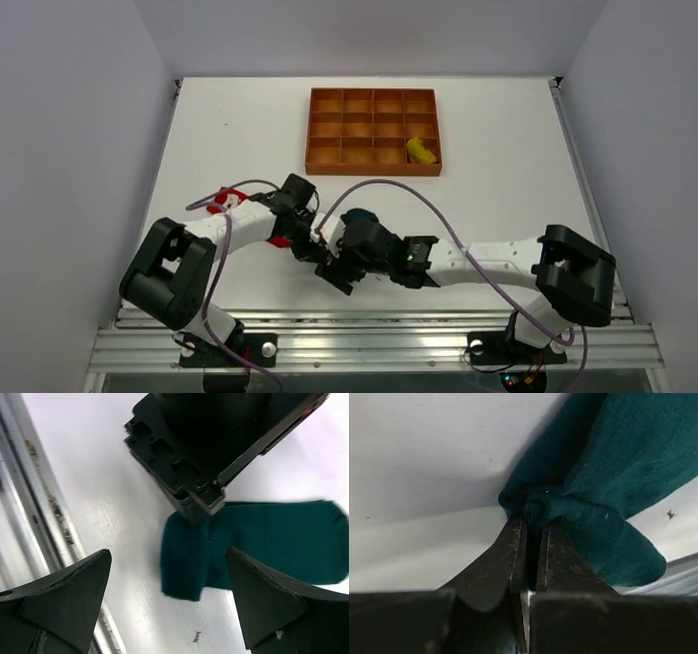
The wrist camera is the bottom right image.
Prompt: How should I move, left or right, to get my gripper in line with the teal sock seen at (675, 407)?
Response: It's right for the teal sock seen at (675, 407).

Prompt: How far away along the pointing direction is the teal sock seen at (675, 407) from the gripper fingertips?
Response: About 27 millimetres, forward only.

